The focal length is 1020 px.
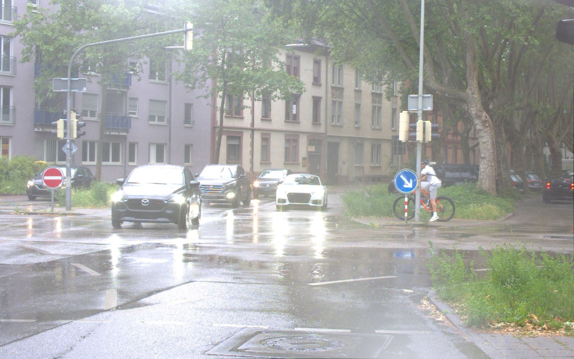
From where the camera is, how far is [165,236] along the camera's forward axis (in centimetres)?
2287

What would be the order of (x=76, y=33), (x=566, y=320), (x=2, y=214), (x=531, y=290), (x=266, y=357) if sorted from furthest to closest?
(x=76, y=33)
(x=2, y=214)
(x=531, y=290)
(x=566, y=320)
(x=266, y=357)

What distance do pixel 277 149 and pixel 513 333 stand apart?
231ft

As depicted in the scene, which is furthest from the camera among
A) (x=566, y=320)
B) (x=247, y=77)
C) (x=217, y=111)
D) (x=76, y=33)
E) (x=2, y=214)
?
(x=217, y=111)

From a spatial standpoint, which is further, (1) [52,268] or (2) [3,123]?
(2) [3,123]

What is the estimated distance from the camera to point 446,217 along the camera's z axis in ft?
98.8

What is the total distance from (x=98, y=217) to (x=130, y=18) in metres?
23.5

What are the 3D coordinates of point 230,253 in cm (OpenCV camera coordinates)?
(-87, 122, 1624)

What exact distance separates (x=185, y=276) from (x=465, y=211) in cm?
2077

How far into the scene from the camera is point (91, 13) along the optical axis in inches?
2166

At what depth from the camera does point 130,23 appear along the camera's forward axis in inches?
1980

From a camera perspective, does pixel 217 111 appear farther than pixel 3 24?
Yes

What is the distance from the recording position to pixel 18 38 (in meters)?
57.0

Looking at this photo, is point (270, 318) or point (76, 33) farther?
point (76, 33)

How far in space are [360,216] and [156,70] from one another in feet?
122

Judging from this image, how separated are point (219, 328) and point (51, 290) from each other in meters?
21.6

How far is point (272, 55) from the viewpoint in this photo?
67.4 m

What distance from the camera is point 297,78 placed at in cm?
6742

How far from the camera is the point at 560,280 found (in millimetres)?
9756

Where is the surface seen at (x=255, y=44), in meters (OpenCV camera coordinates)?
(-1.91, -8.33, 65.49)

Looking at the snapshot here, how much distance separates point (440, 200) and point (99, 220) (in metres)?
10.1

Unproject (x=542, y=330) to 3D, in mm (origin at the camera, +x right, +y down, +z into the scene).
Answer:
(2319, 1380, 9223)

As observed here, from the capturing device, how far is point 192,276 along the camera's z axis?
41.9 feet
